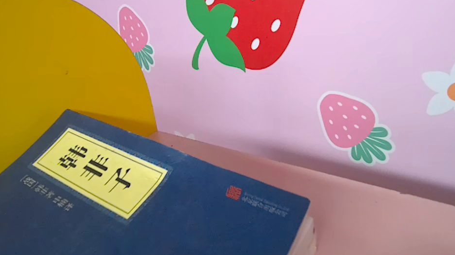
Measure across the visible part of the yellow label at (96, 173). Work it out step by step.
Actual size ≈ 3.1 cm
Edges: (84, 195), (112, 146)
Size in the image = √((112 − 84)² + (195 − 146)²) = 56 px
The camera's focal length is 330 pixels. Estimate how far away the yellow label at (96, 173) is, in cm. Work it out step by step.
Distance = focal length × actual size ÷ size in the image = 330 × 3.1 ÷ 56 = 18.3 cm
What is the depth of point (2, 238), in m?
0.161
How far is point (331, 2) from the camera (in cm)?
35.3
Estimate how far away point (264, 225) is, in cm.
14.1
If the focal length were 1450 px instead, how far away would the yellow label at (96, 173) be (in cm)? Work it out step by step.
Distance = focal length × actual size ÷ size in the image = 1450 × 3.1 ÷ 56 = 80.3 cm
